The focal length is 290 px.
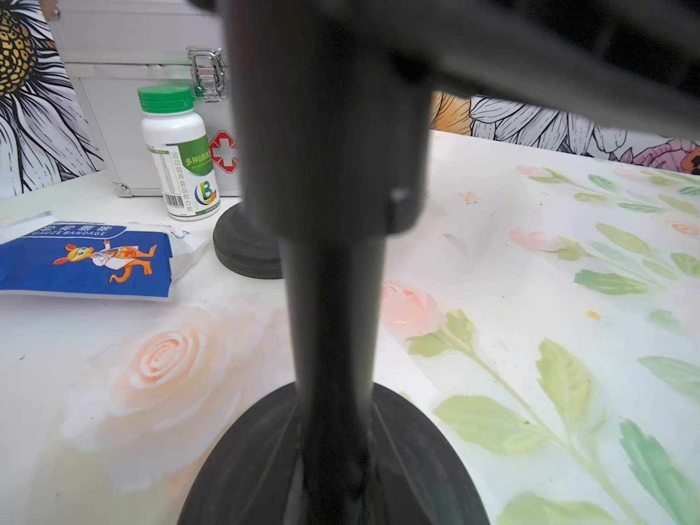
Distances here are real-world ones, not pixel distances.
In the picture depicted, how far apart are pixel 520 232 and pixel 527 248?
27 millimetres

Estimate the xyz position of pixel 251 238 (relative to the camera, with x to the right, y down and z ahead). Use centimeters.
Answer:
(-8.1, -1.8, 23.7)

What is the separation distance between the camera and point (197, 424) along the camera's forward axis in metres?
0.144

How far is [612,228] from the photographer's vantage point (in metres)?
0.309

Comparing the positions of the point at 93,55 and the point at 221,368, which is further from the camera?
the point at 93,55

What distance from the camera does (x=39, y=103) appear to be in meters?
0.339

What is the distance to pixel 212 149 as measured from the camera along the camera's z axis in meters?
0.295

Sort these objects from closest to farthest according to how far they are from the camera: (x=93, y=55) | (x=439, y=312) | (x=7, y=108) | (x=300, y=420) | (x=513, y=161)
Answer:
(x=300, y=420)
(x=439, y=312)
(x=93, y=55)
(x=7, y=108)
(x=513, y=161)

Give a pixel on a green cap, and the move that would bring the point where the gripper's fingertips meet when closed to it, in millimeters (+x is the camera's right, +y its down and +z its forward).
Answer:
(166, 100), offset (-148, -174, 138)

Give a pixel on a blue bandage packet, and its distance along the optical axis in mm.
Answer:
(63,258), 181 mm

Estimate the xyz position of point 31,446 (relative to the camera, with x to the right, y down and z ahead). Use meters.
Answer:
(-0.149, 0.080, 0.133)

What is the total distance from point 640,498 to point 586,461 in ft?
0.063

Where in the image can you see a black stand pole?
(331,296)

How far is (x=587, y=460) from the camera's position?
5.61 inches

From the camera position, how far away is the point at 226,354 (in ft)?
0.572

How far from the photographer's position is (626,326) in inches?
8.14

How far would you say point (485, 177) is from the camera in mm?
402

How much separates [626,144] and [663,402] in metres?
0.515

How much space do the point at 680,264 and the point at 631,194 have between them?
0.148m
